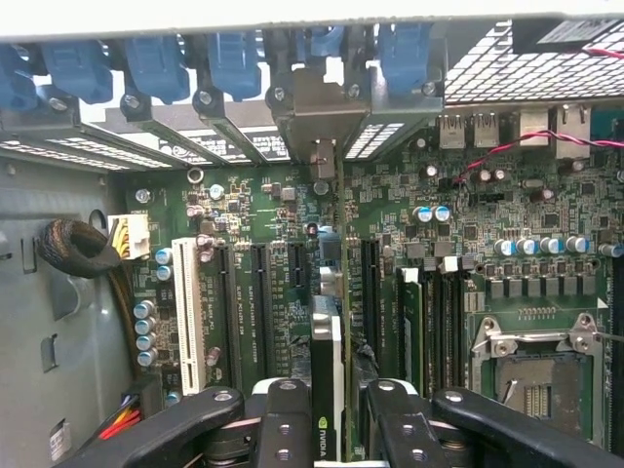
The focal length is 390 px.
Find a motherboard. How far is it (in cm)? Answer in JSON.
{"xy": [471, 283], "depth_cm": 21.8}
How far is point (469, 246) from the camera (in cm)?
21.7
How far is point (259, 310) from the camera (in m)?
0.219
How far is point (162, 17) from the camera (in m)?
0.065
